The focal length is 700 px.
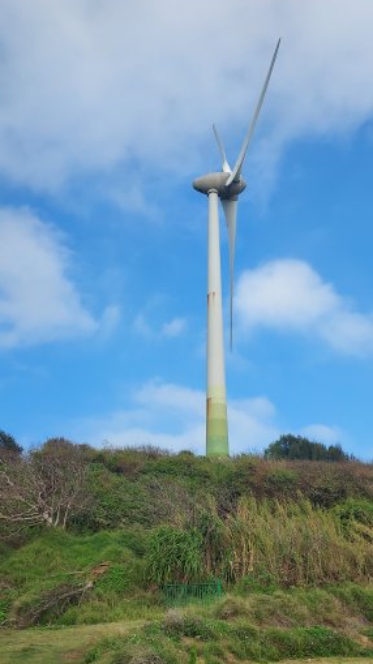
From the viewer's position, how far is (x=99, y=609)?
49.6 feet

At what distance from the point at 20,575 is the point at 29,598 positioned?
344cm

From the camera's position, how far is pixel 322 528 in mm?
17552

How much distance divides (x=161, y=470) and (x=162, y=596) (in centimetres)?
1606

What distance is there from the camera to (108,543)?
20725mm

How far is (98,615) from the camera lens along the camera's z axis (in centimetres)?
1473

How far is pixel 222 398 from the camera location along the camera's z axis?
1336 inches

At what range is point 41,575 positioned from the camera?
1892 centimetres

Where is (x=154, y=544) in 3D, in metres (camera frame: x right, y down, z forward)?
(-0.75, 4.97, 16.20)

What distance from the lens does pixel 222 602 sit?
13.1 metres

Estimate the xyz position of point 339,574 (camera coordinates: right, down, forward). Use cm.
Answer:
(356, 564, 1616)

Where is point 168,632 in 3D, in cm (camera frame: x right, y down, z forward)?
(-27, 459, 1055)

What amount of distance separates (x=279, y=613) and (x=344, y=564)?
4330 millimetres

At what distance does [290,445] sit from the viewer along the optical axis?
4744 cm

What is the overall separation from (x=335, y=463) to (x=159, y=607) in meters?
17.8

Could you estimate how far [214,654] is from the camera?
32.8 ft

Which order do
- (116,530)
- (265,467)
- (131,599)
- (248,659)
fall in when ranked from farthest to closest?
(265,467) → (116,530) → (131,599) → (248,659)

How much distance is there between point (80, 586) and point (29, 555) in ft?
17.5

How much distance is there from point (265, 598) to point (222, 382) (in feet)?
69.2

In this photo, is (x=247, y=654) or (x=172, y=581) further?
(x=172, y=581)

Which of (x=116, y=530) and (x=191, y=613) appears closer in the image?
(x=191, y=613)

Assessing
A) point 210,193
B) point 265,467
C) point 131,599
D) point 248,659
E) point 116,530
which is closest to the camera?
point 248,659

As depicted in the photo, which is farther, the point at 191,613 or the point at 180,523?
the point at 180,523
